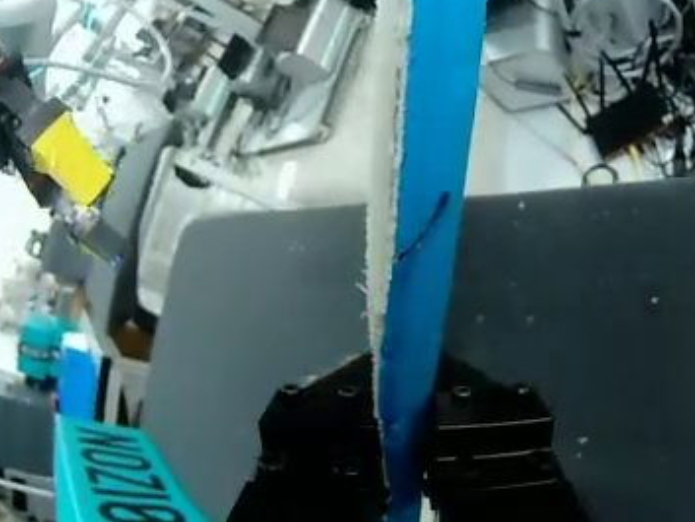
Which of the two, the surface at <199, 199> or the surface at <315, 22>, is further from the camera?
the surface at <315, 22>
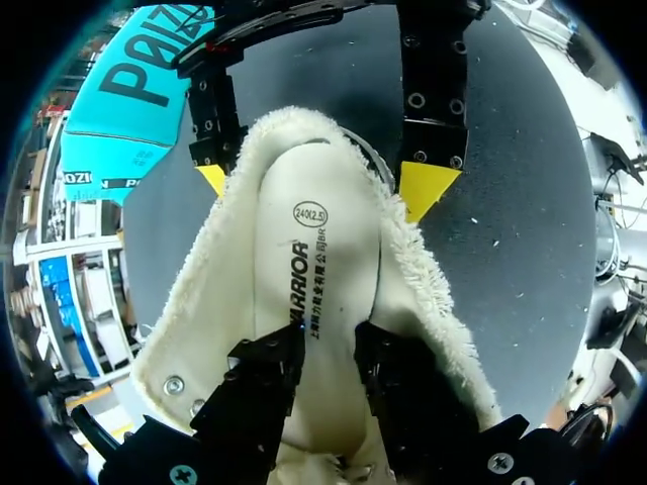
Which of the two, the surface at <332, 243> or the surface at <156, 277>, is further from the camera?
the surface at <156, 277>
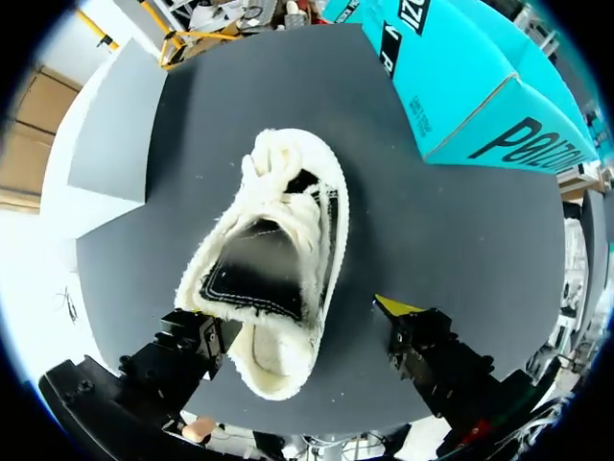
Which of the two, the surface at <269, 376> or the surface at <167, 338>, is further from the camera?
the surface at <269, 376>
